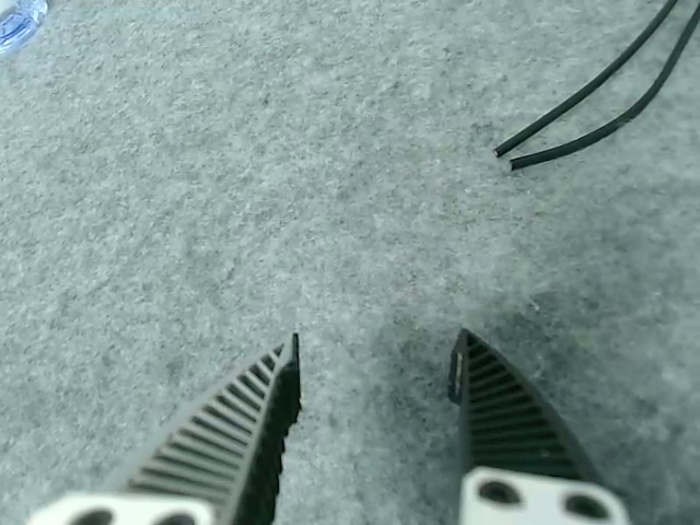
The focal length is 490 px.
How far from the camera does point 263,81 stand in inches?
10.18

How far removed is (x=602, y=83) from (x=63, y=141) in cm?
28.0

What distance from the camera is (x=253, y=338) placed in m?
0.196

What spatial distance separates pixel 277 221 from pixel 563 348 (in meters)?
0.125

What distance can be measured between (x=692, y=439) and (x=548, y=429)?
0.292ft

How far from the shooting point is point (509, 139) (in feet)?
0.665

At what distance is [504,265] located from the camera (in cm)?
18.1

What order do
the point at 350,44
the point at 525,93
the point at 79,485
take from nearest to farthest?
the point at 79,485 < the point at 525,93 < the point at 350,44

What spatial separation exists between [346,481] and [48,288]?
0.565 ft

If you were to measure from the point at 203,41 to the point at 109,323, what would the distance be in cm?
17.2

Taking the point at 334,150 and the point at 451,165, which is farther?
the point at 334,150

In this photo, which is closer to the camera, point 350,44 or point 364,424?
point 364,424

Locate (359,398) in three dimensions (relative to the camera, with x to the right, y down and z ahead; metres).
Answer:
(0.004, 0.048, 0.175)

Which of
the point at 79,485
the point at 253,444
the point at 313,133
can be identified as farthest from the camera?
the point at 313,133

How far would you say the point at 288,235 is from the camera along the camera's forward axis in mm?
212

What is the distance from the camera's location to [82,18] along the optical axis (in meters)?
0.339

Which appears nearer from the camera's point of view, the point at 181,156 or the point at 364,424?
the point at 364,424

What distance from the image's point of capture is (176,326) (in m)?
0.208

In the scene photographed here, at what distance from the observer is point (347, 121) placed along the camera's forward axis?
231 mm

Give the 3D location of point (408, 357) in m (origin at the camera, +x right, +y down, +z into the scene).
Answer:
(0.022, 0.033, 0.176)

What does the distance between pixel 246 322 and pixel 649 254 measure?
0.149m

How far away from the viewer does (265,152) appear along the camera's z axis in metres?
0.237

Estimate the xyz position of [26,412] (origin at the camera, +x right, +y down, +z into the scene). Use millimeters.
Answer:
(-137, 64, 211)
